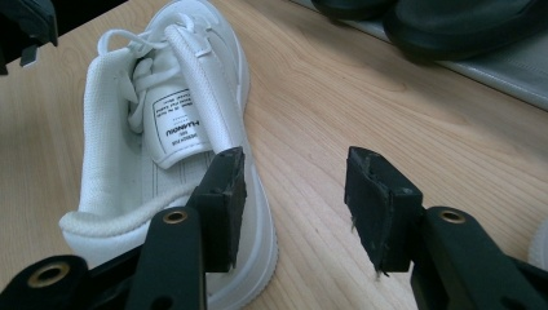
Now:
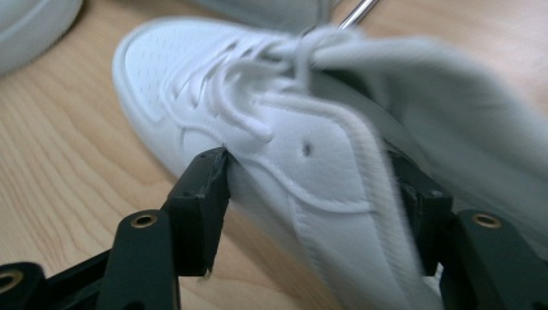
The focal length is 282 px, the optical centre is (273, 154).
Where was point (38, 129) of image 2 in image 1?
[331, 262]
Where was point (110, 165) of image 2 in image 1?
out of view
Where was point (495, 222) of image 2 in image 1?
on the gripper
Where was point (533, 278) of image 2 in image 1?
on the gripper
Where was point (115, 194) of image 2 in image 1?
out of view
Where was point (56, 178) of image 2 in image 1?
out of view
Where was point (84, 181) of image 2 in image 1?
out of view
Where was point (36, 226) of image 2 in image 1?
out of view
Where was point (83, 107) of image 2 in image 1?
hidden
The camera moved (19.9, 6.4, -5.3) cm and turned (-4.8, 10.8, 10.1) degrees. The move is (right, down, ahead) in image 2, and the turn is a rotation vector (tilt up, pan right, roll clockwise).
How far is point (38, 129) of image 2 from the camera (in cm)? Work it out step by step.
In image 1: (331, 262)
Lens distortion: small
Corrected for the turn = (331, 262) rotated by (4.8, -10.8, -10.1) degrees = (291, 227)
Parallax in x = 291 - 38 = 253 px
Pixels from centre = 291 - 273 = 18 px
Depth = (focal length * move right - pixels from centre * move ahead) / parallax = (282 * 19.9 - 18 * (-5.3)) / 253 = (5611.8 - (-95.4)) / 253 = 5707.2 / 253 = 22.6 cm
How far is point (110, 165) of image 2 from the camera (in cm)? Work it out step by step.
In image 1: out of view, so can't triangulate
Depth: about 19.7 cm
